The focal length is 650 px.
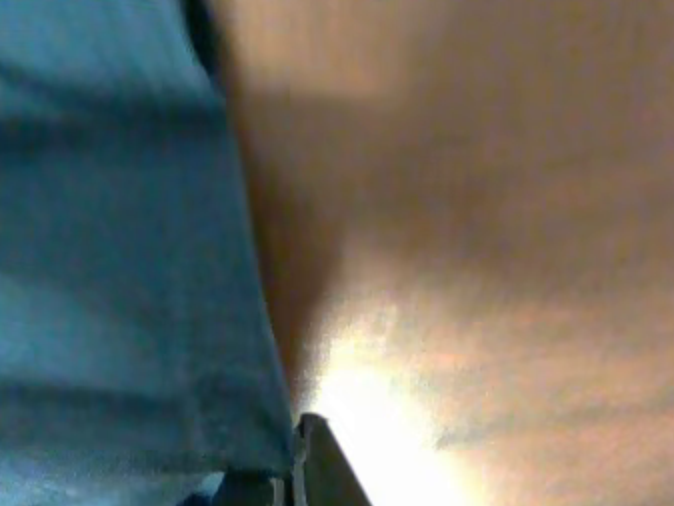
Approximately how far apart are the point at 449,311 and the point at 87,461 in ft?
0.299

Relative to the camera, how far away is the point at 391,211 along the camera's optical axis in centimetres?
13.9

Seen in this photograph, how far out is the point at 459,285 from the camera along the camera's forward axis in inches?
5.47

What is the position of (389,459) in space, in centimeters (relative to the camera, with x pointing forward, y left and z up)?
(14.4, -1.1, -4.5)

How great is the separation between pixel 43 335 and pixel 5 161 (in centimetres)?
4.2

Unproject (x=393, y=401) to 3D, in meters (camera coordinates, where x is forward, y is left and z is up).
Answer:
(0.143, -0.012, -0.032)

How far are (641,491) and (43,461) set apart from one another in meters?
0.133

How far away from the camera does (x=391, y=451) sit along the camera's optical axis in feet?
0.473

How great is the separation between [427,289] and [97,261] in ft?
0.245

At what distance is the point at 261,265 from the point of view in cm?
14.3

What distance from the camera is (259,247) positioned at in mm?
143

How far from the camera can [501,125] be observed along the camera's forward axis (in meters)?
0.135

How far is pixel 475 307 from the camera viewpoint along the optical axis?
5.47 inches

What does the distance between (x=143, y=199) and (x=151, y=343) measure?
33 millimetres

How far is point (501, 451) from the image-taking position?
0.462ft

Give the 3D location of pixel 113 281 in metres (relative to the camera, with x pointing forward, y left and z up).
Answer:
(0.146, 0.052, -0.006)

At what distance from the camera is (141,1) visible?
0.455 ft

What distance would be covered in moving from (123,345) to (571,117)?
10.8cm
